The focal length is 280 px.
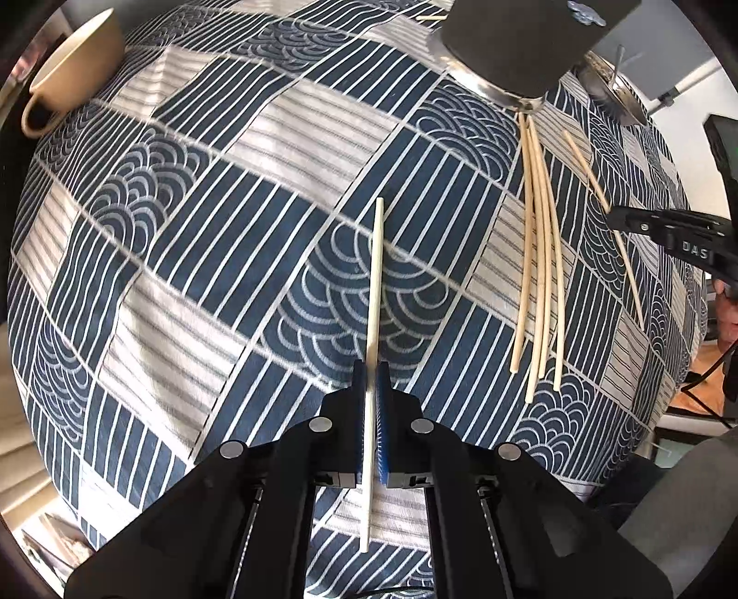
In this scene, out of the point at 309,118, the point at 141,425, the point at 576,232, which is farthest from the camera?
the point at 576,232

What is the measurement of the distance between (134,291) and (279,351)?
0.284 feet

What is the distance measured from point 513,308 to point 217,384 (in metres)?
0.16

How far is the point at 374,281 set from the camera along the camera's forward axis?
0.13 m

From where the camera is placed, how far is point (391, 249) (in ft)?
0.45

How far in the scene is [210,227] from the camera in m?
0.12

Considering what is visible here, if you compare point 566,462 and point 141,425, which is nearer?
point 141,425

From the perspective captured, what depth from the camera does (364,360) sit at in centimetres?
12.9

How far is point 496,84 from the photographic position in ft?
0.54

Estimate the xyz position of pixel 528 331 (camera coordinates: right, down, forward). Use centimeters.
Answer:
(9.4, 1.8, 14.7)

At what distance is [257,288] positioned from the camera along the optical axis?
0.406 feet

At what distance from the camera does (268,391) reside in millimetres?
120

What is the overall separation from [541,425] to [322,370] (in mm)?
142

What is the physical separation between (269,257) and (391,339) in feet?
0.23

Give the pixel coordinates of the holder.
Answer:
(521, 41)

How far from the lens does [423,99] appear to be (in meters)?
0.15

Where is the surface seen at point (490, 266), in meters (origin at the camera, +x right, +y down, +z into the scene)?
(0.068, -0.019, 0.146)

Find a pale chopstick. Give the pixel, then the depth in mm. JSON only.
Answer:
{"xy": [376, 276], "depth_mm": 132}

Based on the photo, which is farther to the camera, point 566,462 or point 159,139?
point 566,462

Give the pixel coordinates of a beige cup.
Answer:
[69, 69]
